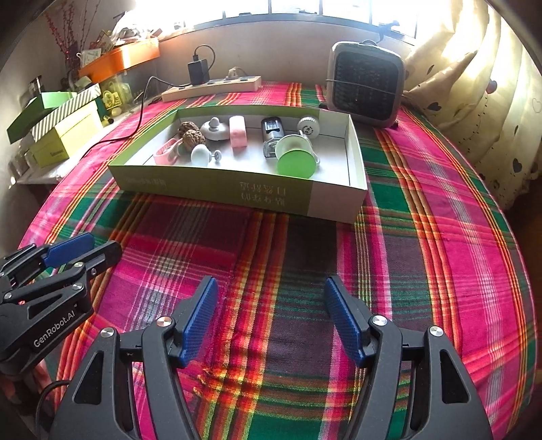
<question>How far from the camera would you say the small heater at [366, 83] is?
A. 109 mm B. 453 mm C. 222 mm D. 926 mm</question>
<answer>C.</answer>
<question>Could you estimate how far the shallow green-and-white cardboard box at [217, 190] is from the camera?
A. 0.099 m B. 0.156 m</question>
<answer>B.</answer>
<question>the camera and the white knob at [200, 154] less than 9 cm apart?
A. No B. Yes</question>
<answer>A.</answer>
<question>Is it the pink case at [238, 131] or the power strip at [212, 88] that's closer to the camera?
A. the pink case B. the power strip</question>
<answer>A.</answer>
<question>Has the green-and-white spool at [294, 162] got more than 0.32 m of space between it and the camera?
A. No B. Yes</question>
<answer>A.</answer>
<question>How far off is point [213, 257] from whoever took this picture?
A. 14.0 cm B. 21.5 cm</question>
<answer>A.</answer>
